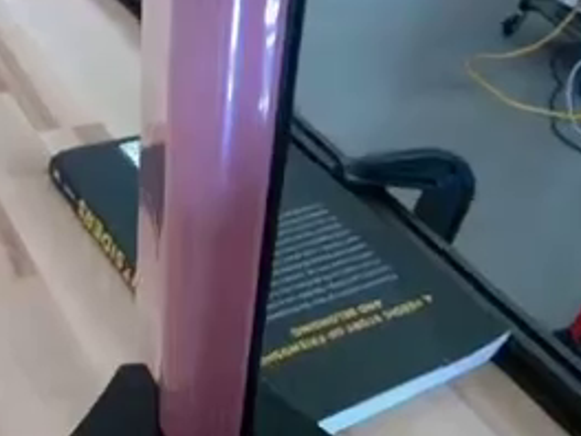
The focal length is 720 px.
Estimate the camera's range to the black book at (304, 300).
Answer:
Somewhere near 348 mm.
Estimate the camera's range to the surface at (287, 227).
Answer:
Somewhere near 389 mm.
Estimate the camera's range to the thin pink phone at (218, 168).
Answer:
Somewhere near 66 mm.
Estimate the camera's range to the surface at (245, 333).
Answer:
Somewhere near 72 mm.
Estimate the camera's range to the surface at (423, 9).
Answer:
Somewhere near 3250 mm.
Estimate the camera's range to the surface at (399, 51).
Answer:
Somewhere near 2854 mm.
